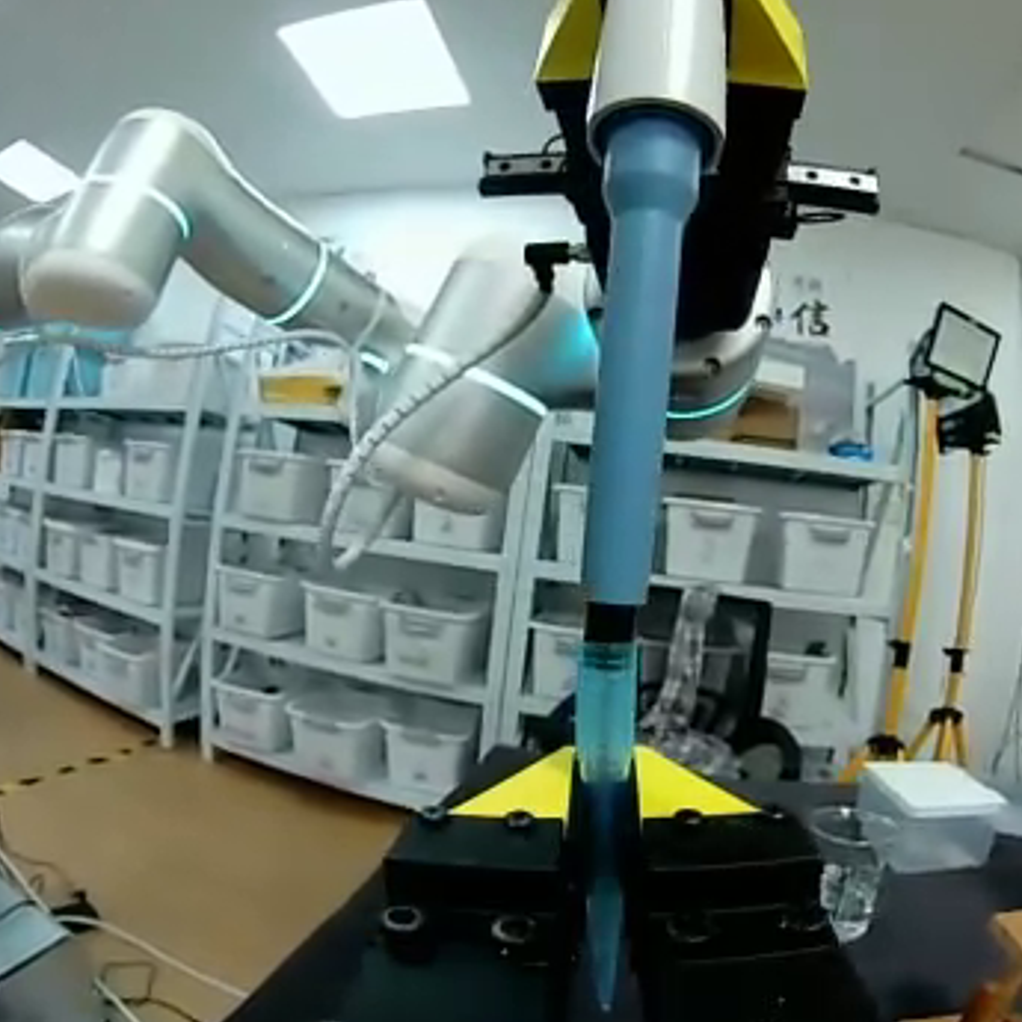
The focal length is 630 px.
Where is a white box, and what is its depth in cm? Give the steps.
Location: (822, 546)
Endpoints: (818, 590), (827, 516)
Apparent size = √((827 - 818)² + (590 - 516)²) = 75 px
Physical size ≈ 22.3 cm
Distance = focal length · physical size / apparent size = 630 · 22.3 / 75 = 187.3 cm
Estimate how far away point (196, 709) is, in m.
2.081
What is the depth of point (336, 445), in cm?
247.6
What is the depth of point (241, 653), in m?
2.223
